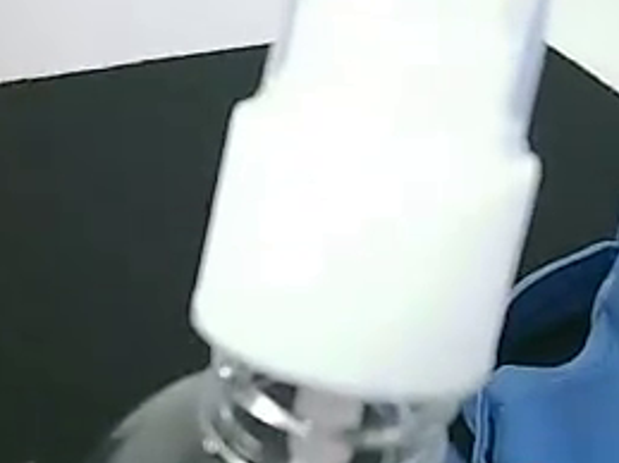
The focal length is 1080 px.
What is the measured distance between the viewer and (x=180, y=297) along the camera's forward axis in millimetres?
247

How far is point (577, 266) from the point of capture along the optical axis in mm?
269

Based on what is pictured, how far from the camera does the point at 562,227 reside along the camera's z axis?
0.317 metres

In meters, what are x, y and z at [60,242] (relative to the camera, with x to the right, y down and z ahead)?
(-0.060, 0.002, 0.256)

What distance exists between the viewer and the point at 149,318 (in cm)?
23.9

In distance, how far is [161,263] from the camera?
0.255 meters

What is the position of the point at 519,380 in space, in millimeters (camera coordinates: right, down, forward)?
(38, 27, 203)

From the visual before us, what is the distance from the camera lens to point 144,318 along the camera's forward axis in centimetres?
23.9

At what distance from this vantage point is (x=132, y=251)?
0.257 metres

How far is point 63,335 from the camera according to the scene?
23.0 cm

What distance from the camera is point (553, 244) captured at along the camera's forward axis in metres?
0.310

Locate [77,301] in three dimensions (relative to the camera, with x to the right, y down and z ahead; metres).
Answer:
(-0.052, 0.016, 0.239)
